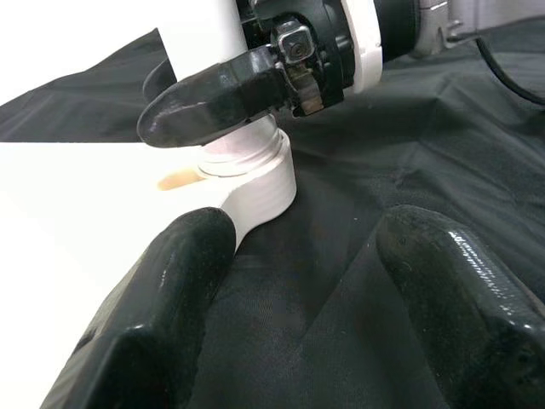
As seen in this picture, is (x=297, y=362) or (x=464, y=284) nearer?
(x=464, y=284)

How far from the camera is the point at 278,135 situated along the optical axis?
19.0 centimetres

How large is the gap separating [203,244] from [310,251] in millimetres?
113

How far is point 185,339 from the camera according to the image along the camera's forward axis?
0.212 feet

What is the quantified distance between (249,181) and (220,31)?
7.2 cm

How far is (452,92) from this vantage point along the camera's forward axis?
0.281 metres

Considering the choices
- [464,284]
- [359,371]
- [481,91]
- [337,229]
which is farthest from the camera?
[481,91]

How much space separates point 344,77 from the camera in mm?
155

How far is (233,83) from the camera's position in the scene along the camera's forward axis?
0.132 meters

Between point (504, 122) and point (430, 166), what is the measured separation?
0.238 ft

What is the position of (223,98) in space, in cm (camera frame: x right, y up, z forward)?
(-2.1, 4.0, 13.2)

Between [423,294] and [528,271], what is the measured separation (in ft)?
0.362

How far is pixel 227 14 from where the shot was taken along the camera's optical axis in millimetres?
136

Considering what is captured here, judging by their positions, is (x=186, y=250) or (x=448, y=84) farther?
(x=448, y=84)

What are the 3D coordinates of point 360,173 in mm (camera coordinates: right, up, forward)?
(54, 20, 228)

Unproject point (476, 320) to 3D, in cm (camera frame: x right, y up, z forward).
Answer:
(3.5, -2.0, 6.0)

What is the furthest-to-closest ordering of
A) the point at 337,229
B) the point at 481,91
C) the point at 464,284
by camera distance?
the point at 481,91
the point at 337,229
the point at 464,284

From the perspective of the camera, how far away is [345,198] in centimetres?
21.2

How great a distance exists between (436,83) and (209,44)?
23.3 cm

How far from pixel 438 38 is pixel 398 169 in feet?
0.268

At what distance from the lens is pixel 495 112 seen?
25.1 cm

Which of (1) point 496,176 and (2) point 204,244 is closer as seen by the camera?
(2) point 204,244

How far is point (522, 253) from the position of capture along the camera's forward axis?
161 millimetres
